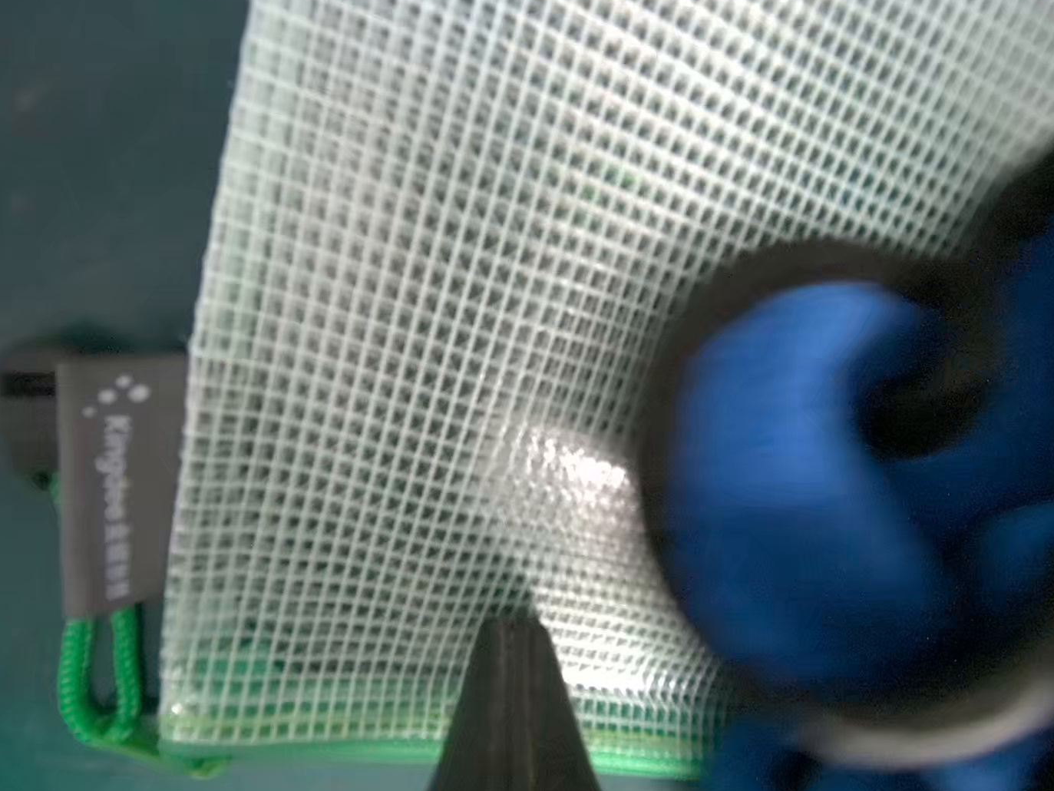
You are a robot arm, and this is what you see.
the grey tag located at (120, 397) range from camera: 7 cm
